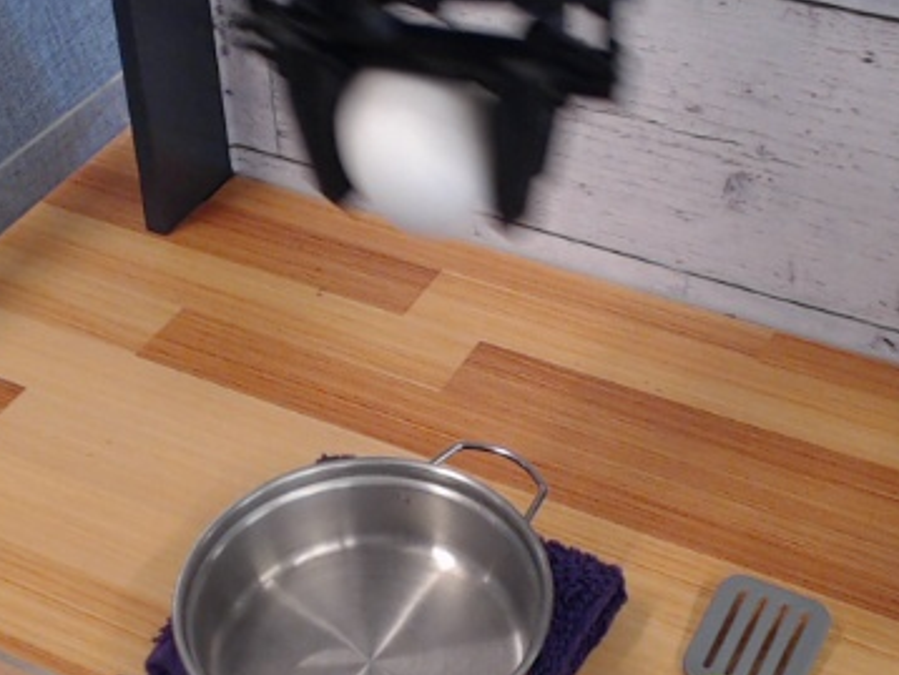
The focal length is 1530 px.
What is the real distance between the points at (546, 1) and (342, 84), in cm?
6.4
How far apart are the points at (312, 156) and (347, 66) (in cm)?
2.6
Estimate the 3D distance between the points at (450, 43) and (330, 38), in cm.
3.0
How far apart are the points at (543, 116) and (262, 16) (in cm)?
7.8
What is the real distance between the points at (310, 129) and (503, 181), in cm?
5.3
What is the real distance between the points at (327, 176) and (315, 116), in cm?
2.0
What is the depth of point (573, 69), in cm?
36.9
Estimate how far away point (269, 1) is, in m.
0.392
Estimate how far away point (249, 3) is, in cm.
38.9
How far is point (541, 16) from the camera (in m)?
0.370
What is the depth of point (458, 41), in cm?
37.7
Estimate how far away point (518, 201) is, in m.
0.394
